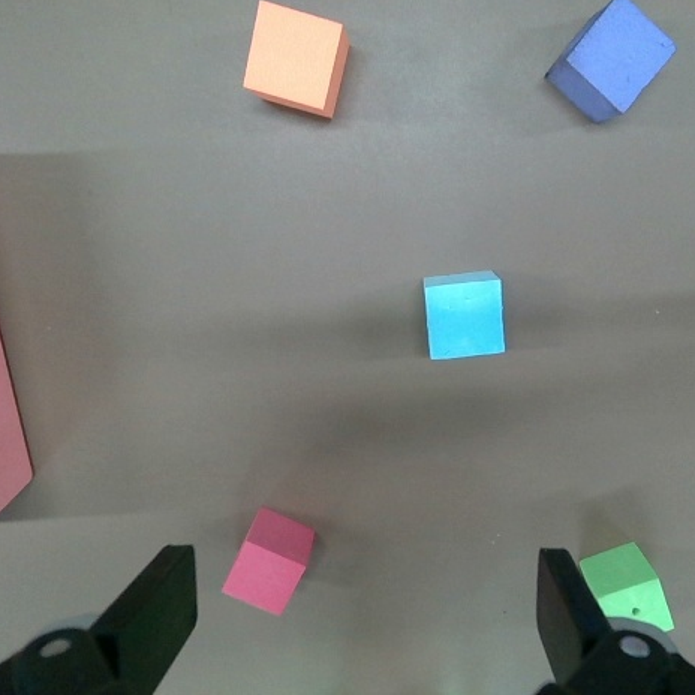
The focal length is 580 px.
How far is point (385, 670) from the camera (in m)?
0.619
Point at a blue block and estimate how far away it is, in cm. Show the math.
Pixel: (619, 51)
Edges: (581, 32), (642, 89)
Size in the image = √((642 - 581)² + (89 - 32)²) = 83 px
True size ≈ 6.1 cm
Depth = focal length · true size / size in the image = 580 · 6.1 / 83 = 42.6 cm
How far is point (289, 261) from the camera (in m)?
0.509
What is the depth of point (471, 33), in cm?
46.7
